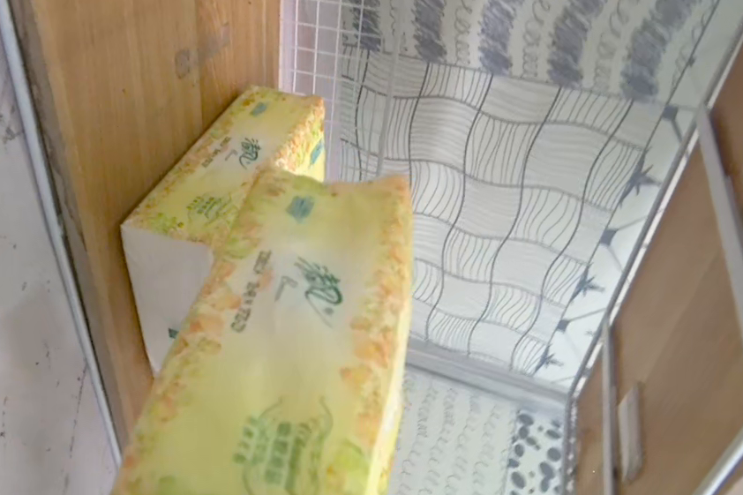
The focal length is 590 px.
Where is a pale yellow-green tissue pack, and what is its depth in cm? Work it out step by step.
Location: (269, 130)
Edges: (135, 302), (312, 96)
Apparent size = √((312 − 135)² + (302 − 96)²) = 272 px
True size ≈ 13.0 cm
Depth = focal length × true size / apparent size = 590 × 13.0 / 272 = 28.2 cm
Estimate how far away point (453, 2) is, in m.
0.487
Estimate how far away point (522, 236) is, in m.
0.625
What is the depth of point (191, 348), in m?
0.114
